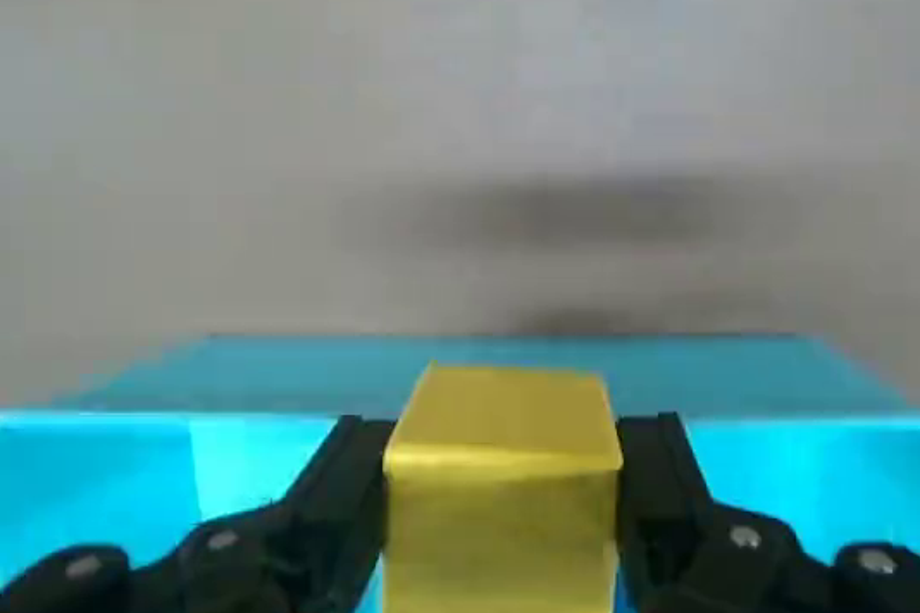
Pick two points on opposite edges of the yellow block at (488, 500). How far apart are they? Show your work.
Actual size ≈ 4.1 cm
Edges: (389, 499), (613, 502)
Size in pixels = √((613 − 389)² + (502 − 499)²) = 224 px
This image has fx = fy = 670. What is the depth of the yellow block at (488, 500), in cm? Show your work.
Distance from the camera = focal length × actual size / size in pixels = 670 × 4.1 / 224 = 12.3 cm
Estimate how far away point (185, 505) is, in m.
0.32
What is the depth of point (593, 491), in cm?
12.0
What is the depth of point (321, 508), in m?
0.10
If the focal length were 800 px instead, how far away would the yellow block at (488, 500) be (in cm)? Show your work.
Distance from the camera = focal length × actual size / size in pixels = 800 × 4.1 / 224 = 14.6 cm
